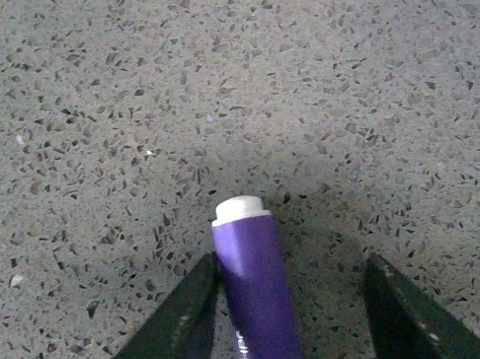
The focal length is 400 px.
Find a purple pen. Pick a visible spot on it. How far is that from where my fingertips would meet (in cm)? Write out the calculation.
Where the fingertips would meet: at (285, 270), depth ≈ 10.2 cm
Purple pen: at (245, 229), depth ≈ 9.1 cm
Ahead = object depth − fingertip depth = 9.1 − 10.2 = -1.1 cm
Right of the fingertips ≈ -1.0 cm
Down from the fingertips ≈ -1.2 cm
Total distance = √(ahead² + right² + down²) = √((-1.1)² + (-1.0)² + (-1.2)²) = 1.9 cm
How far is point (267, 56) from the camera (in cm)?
11.6
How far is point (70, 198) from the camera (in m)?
0.110
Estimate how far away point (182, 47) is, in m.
0.118
